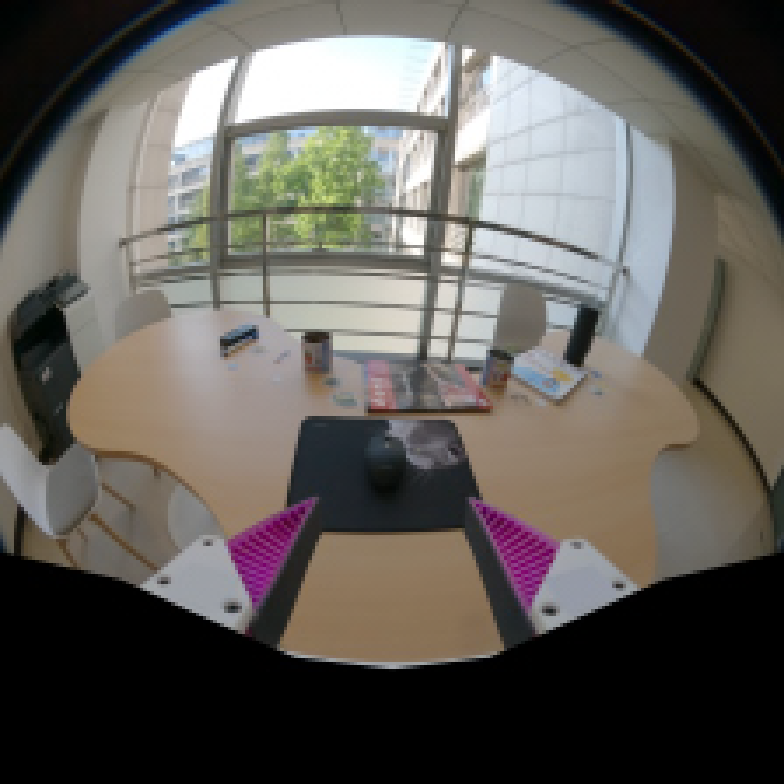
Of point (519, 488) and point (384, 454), point (384, 454) is higher.
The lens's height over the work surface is 14.9 inches.
